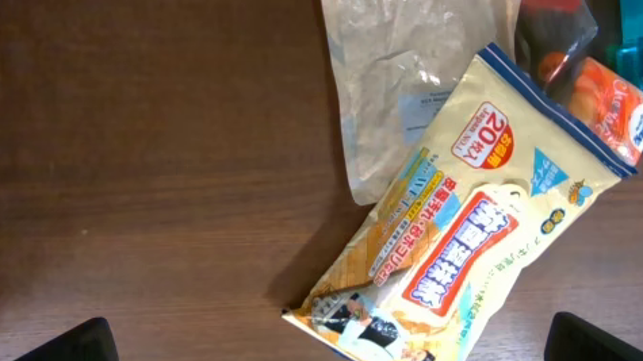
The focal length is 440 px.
Q: depth from camera for the point at x=284, y=307
(Unit: inches) A rough figure will do.
A: 12 inches.
Q: How much distance lies between the point at x=374, y=306 and the point at x=209, y=311, point to point (inches)? A rough figure will do.
A: 5 inches.
Q: How far is the point at x=188, y=56 from me, looking through this camera (inches)? A rough figure will do.
A: 12 inches.
Q: Check: the point at x=374, y=306 nearer than 5.4 inches to camera?
A: No.
Q: From this vantage point, how far off is the point at x=98, y=110 (inches)? A rough figure will do.
A: 11 inches.
Q: What's the depth of the point at x=500, y=30 in this frame (inches)? A rough figure will do.
A: 12 inches.
Q: Camera-to-point at x=35, y=114 range (inches)? A rough figure will do.
A: 11 inches.
